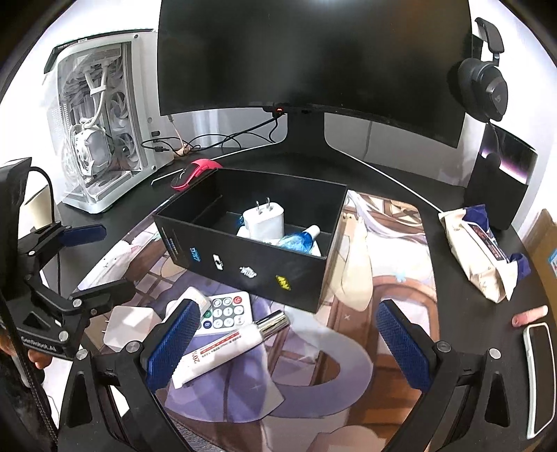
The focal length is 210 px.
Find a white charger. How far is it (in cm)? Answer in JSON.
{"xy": [263, 219], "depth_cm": 21.6}
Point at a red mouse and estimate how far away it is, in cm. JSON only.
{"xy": [195, 172], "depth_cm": 35.5}
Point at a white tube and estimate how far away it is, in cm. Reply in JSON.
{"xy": [230, 344], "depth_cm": 14.5}
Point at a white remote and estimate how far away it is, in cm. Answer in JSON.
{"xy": [226, 309], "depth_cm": 18.0}
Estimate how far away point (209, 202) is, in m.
0.26
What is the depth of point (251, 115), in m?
0.52
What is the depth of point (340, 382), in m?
0.14
